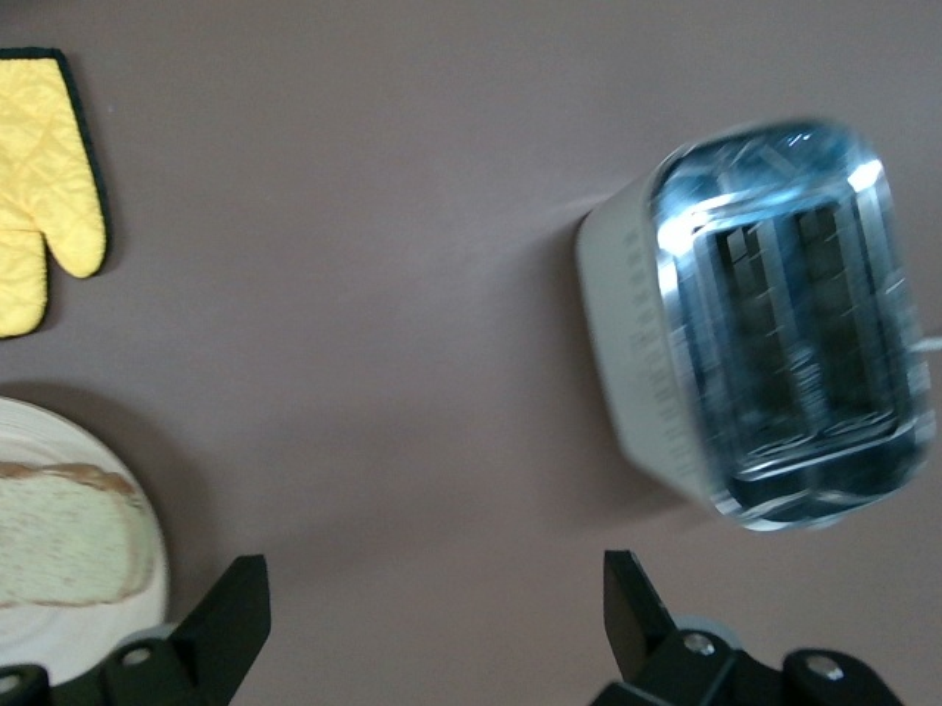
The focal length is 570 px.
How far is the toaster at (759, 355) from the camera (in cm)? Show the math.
True span: about 24.1 cm
Edges: (714, 138), (795, 524)
Span in the image = sqrt((795 - 714)^2 + (524 - 138)^2) = 394 px
Depth = focal length * true span / span in the image = 570 * 24.1 / 394 = 34.9 cm
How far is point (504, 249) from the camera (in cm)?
50.8
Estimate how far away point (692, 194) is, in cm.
33.5
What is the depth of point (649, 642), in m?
0.113
